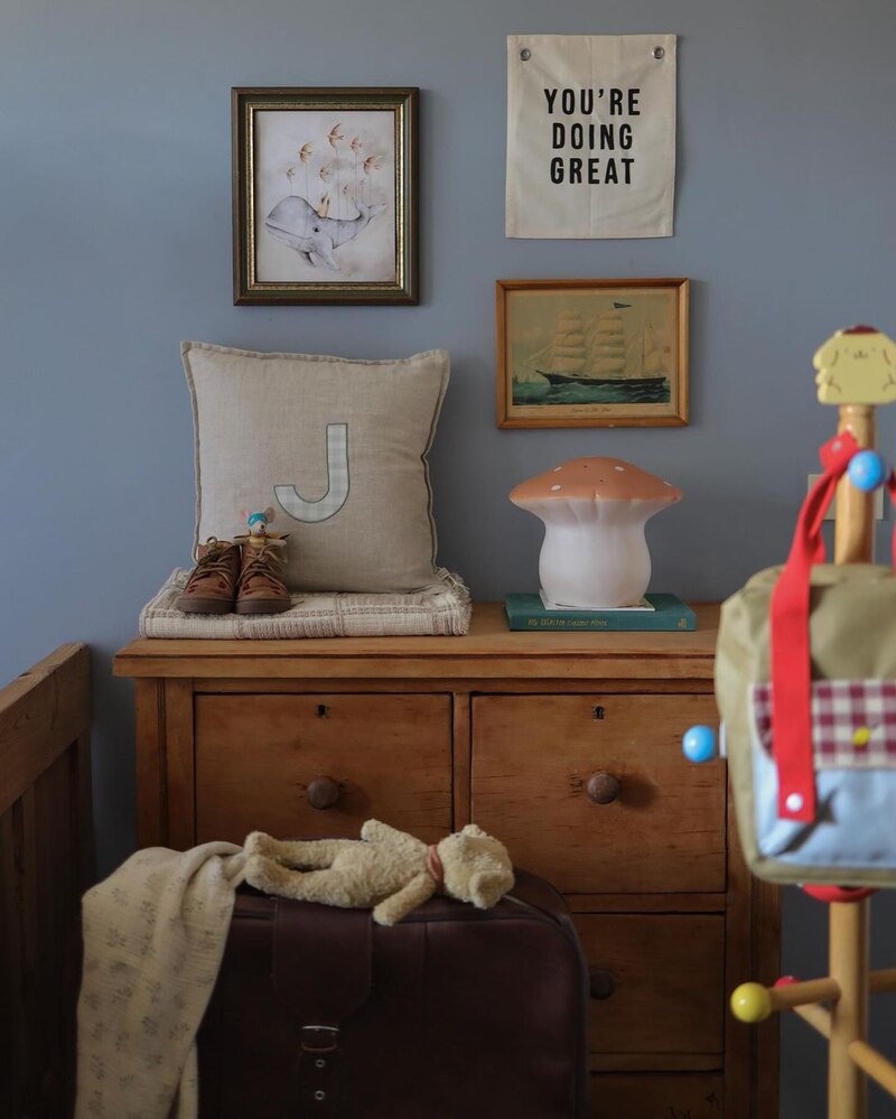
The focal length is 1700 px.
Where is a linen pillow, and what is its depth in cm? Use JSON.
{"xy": [320, 460], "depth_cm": 242.7}
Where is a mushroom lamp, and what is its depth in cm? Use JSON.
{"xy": [595, 530], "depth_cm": 232.1}
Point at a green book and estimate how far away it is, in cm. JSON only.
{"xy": [598, 619], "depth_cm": 229.8}
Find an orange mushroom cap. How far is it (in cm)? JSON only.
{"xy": [595, 483], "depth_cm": 230.5}
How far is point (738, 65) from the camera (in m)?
2.51
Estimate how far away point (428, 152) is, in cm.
251.9
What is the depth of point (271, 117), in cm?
250.1
